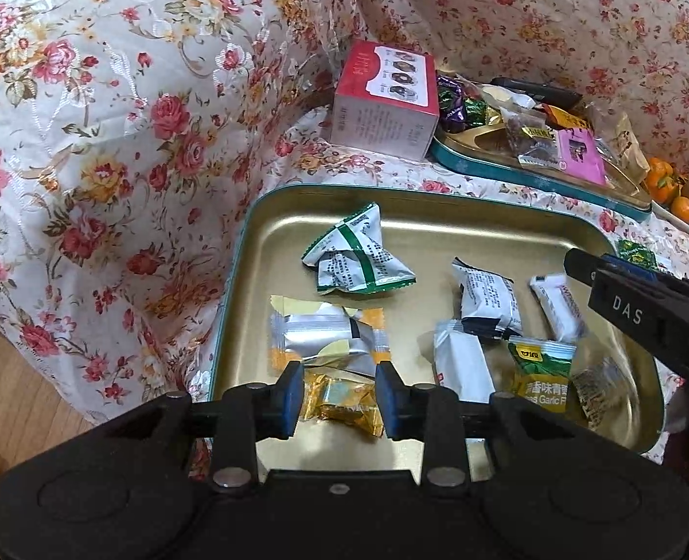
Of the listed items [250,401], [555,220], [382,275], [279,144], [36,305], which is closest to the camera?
[250,401]

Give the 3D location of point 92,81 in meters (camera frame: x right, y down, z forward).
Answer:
(-0.123, -0.098, 0.126)

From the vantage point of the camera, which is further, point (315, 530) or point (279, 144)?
point (279, 144)

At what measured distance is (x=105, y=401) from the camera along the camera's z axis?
170mm

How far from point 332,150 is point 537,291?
0.739 ft

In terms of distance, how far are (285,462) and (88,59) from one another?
242 mm

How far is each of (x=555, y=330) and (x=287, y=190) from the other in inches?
8.91

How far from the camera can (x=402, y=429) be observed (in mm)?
99

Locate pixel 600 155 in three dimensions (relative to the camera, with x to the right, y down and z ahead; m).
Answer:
(0.306, -0.149, 0.336)

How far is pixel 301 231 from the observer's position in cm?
27.7

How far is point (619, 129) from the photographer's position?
0.37 metres

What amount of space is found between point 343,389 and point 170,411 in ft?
0.40

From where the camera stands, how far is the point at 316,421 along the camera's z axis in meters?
0.20

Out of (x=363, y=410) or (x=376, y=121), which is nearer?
(x=363, y=410)

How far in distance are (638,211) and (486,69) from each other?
0.28 m

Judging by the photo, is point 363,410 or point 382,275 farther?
point 382,275

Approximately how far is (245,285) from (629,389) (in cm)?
30.5

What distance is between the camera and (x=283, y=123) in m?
0.34

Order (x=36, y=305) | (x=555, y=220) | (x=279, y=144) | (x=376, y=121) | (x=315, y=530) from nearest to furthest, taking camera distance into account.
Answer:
(x=315, y=530) → (x=36, y=305) → (x=555, y=220) → (x=376, y=121) → (x=279, y=144)

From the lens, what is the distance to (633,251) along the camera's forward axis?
0.962 ft

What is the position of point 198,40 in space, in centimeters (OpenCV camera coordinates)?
(-8.6, -14.3, 17.0)

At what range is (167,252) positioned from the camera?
0.21m

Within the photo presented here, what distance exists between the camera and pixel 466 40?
0.39 m
